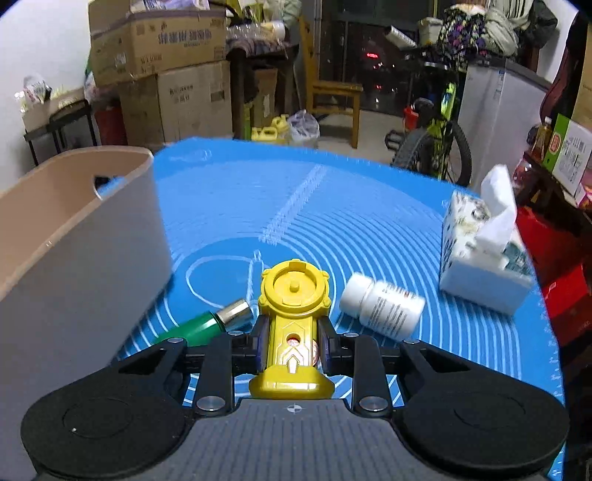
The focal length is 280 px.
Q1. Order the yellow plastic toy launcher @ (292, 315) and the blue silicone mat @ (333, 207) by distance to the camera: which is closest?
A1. yellow plastic toy launcher

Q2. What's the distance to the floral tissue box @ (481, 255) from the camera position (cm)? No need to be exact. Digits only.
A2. 21

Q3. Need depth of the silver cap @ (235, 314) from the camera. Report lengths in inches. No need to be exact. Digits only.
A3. 8

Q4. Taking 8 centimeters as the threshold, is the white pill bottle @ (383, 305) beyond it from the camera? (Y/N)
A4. Y

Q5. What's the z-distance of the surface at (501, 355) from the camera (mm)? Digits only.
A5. 189

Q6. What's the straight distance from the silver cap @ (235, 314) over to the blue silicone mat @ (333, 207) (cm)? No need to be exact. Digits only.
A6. 21

